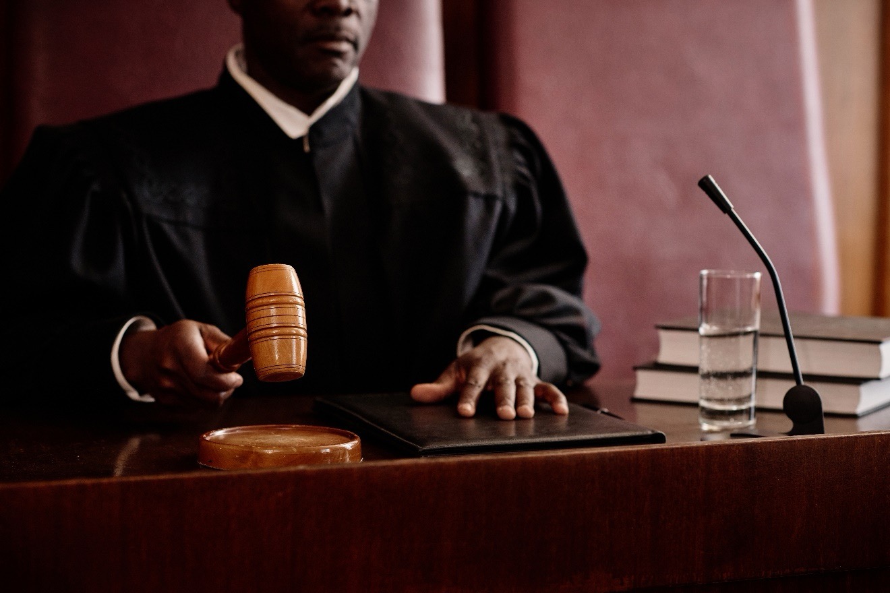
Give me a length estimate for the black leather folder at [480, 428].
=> 26.5 cm or so.
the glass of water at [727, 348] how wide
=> I'd put it at 4.8 cm.
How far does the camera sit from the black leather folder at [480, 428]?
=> That's 109.3 cm.
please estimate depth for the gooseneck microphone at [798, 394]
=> That's 115.6 cm.
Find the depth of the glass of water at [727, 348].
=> Around 122.0 cm.
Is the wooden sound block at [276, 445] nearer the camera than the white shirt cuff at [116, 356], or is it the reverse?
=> The wooden sound block is nearer the lens.
